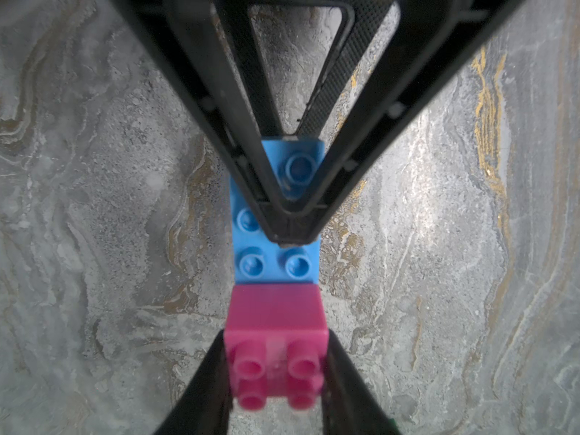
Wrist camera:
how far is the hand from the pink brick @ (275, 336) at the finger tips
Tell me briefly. That's about 2.8 centimeters.
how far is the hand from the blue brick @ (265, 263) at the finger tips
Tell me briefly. That's about 3.3 centimeters.
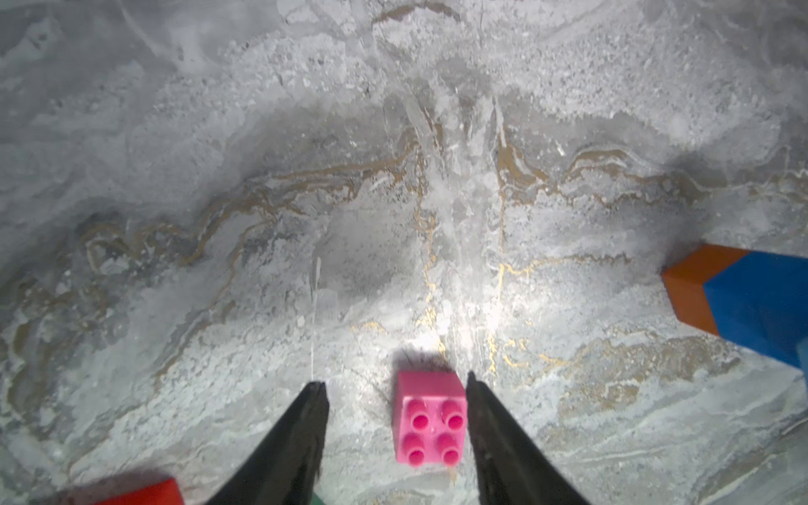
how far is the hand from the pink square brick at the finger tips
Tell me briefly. That's about 4.1 centimeters.
